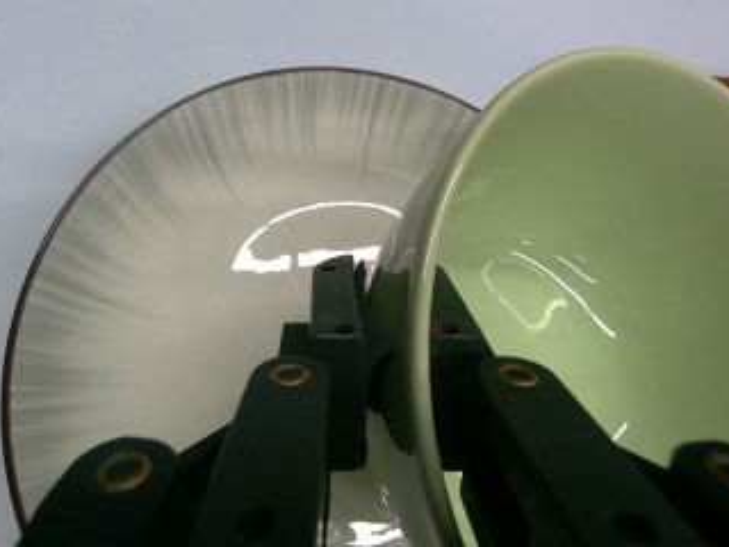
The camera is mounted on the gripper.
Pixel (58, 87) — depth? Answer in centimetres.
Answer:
~15.8 cm.
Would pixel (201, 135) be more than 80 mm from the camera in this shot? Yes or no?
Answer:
Yes.
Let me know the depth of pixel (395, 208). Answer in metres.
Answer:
~0.177 m.
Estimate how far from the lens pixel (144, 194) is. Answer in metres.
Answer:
~0.137 m.
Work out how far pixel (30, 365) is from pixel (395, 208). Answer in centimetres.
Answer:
~12.0 cm.
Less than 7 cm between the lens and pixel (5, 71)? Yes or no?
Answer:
No.
